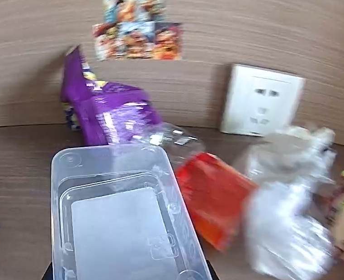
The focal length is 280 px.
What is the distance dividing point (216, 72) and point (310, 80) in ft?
0.380

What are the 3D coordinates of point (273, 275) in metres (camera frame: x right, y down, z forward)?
(0.074, 0.088, 0.166)

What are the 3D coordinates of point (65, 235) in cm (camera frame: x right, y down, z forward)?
(-4.8, 4.2, 11.4)

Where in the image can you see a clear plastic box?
(125, 233)

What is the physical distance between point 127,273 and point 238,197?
0.094 meters

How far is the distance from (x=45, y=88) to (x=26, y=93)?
0.025 m

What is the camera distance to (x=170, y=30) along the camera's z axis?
0.870ft

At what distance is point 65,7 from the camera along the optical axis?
0.240 meters

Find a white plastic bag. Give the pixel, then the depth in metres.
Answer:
(288, 220), 0.163 metres

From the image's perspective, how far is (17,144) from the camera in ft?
0.858

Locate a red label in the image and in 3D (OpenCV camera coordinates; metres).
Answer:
(212, 193), at (0.026, 0.033, 0.174)

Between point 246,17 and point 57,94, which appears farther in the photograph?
point 57,94

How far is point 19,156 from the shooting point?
245 millimetres

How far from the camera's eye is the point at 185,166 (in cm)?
19.0

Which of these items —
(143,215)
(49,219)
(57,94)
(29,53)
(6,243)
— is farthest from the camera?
(57,94)

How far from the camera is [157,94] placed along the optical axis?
0.307 meters

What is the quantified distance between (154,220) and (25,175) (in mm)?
164

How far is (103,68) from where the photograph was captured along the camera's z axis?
283 mm

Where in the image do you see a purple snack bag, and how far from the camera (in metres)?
(105, 112), 0.225 metres

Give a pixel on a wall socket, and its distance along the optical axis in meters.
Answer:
[264, 105], 0.307 meters

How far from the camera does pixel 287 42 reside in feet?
0.891

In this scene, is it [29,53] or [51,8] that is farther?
[29,53]
